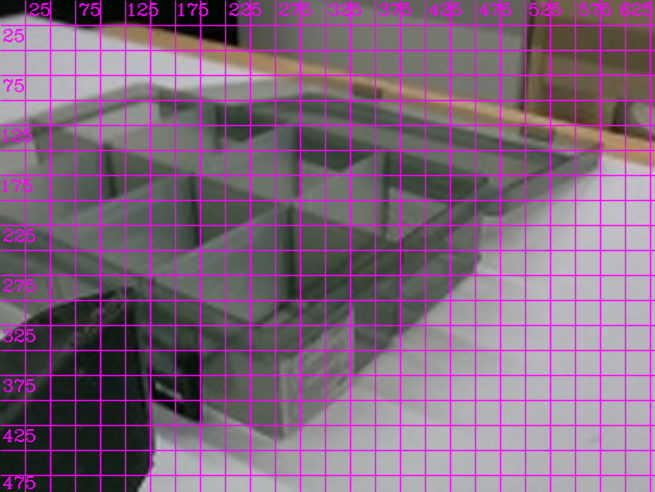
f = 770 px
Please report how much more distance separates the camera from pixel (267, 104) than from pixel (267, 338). Around 10.2 inches, I think.
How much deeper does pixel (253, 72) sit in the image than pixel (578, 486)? 13.8 inches behind.
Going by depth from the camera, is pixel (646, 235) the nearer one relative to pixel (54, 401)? No
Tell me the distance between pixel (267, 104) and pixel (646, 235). 9.3 inches or so.
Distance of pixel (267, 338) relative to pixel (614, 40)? Close to 51.1 inches.
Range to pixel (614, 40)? About 52.1 inches.
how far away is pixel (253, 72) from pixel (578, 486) It comes to 16.3 inches.
